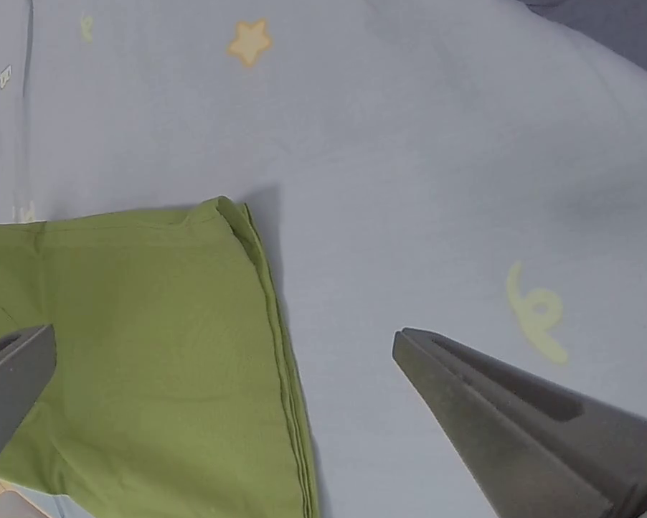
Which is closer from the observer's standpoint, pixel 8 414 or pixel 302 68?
pixel 8 414

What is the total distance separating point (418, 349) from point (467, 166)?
0.12 metres

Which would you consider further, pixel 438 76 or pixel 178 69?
pixel 178 69

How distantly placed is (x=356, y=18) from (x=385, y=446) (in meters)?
0.24

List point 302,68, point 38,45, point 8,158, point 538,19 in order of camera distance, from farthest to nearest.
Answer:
point 8,158
point 38,45
point 302,68
point 538,19

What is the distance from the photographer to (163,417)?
0.855ft

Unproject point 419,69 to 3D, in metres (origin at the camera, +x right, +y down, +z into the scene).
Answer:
(0.056, -0.096, 0.185)

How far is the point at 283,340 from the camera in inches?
8.98

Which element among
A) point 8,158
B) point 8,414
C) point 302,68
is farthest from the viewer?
point 8,158

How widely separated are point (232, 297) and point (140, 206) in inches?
4.37

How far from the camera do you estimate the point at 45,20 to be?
319mm

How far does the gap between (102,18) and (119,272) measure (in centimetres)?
26.2

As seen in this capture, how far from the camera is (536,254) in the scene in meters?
0.18

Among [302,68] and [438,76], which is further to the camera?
[302,68]

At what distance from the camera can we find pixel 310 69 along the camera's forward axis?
0.680 ft

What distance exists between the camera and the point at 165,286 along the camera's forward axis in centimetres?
25.1

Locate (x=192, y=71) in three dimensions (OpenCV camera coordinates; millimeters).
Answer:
(-93, -137, 239)

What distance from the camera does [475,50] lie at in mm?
174

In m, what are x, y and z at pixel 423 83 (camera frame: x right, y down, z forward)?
(0.057, -0.088, 0.186)

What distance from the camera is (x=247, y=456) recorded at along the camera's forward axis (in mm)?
237

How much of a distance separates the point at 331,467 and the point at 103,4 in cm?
44.5

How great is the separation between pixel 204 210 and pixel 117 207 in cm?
10.9

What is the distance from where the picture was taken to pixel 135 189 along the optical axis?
0.27 m
